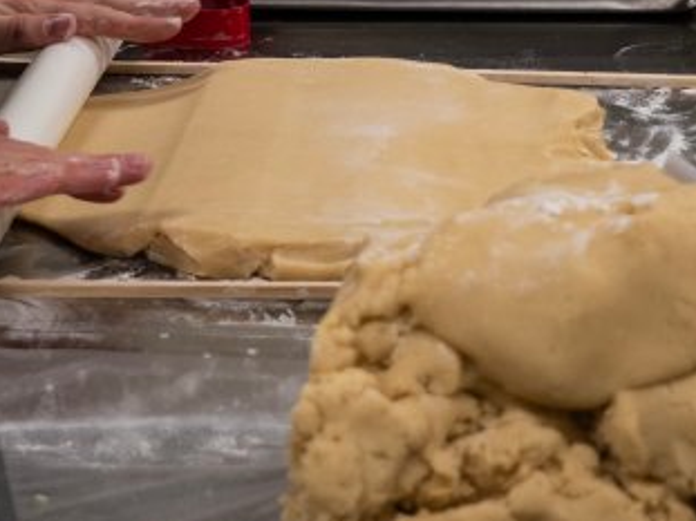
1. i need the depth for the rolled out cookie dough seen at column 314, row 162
The camera is 2.27 m from the rolled out cookie dough seen at column 314, row 162.
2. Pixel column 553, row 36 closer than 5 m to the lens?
Yep
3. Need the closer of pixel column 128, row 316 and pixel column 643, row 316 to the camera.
I'd say pixel column 643, row 316.
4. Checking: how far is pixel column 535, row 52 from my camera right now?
Somewhere near 2.58 m.
